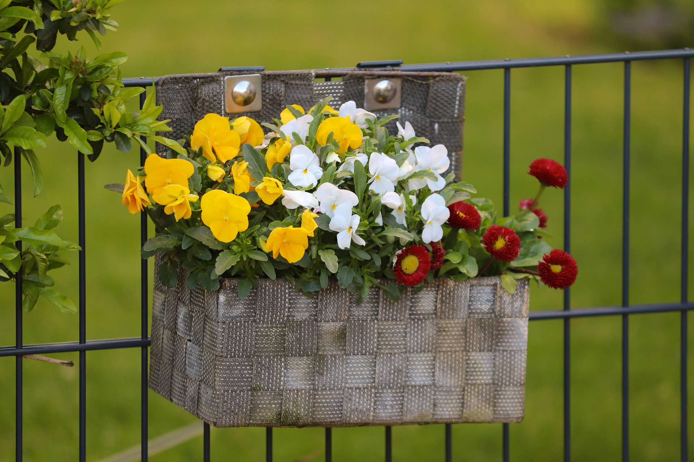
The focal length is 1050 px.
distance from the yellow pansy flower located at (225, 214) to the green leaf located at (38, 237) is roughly 17.1 cm
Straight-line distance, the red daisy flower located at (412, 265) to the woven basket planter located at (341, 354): 10.3 cm.
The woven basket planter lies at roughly 90.6 cm from the camera.
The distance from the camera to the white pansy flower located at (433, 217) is 88.7 cm.
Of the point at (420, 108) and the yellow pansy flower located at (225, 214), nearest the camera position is the yellow pansy flower located at (225, 214).
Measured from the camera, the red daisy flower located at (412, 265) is 87.4 cm away.
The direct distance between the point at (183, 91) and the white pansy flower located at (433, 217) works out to 26.4 cm.
